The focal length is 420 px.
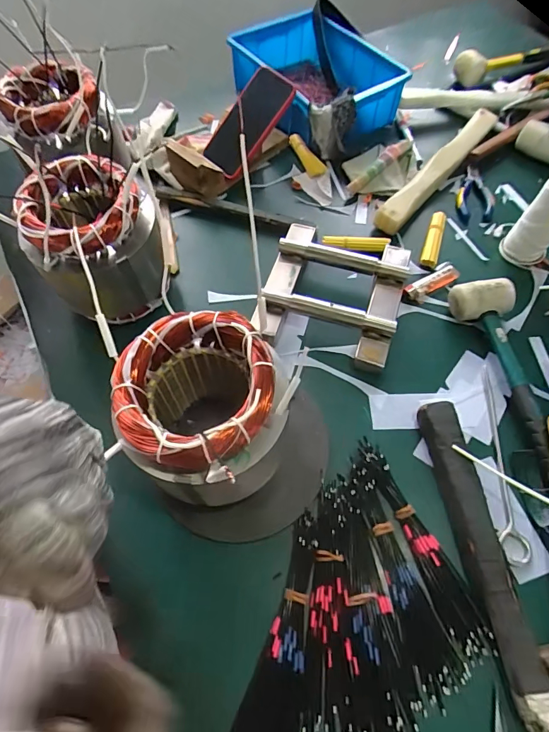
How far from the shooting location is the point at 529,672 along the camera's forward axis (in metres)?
0.36

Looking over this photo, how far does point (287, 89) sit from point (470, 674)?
2.648 feet

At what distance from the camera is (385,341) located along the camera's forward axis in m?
0.52

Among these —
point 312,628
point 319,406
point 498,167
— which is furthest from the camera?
point 498,167

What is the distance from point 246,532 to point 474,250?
0.51 m

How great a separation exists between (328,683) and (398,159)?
721 millimetres

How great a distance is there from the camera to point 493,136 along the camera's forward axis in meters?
0.73

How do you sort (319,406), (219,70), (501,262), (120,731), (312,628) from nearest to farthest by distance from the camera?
(120,731) → (312,628) → (319,406) → (501,262) → (219,70)

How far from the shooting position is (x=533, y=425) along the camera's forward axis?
46.5 centimetres

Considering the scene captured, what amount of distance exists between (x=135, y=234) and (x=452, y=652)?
0.53 m

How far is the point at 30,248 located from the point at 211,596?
409 millimetres

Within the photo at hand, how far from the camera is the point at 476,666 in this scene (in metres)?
0.37

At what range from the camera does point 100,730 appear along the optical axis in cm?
18.7

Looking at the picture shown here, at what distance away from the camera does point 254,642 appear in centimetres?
38.7

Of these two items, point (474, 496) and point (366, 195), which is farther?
point (366, 195)

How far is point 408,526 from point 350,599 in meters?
0.09

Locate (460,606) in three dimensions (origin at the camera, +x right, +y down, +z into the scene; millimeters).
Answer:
(175, 227, 393)

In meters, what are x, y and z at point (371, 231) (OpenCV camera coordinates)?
(0.150, -0.208, 0.648)

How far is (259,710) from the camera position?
1.184 feet

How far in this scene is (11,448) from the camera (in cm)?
16.6

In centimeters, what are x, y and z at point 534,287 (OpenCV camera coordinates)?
(36.3, -10.9, 58.1)

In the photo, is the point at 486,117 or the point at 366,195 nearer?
the point at 366,195

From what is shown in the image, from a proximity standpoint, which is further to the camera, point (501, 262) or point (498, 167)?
point (498, 167)
